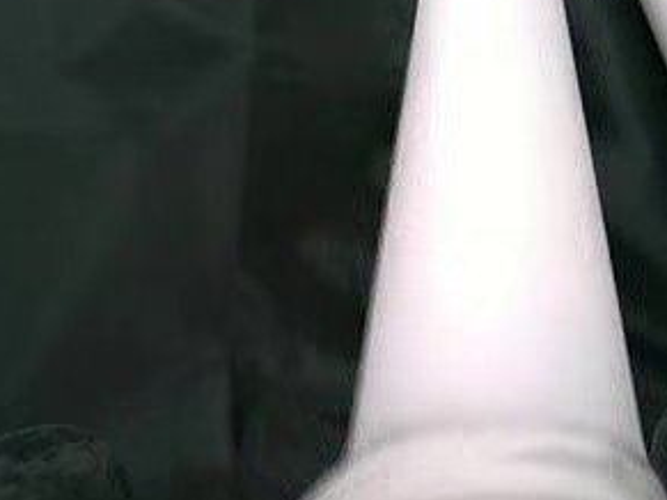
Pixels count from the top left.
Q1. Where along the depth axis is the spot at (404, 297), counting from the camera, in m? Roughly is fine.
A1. 0.11 meters.

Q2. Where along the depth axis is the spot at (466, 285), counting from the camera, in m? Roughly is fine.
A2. 0.10 meters.

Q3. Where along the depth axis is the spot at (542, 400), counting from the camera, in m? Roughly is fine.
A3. 0.09 meters.

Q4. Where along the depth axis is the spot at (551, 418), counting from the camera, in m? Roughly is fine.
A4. 0.09 meters.

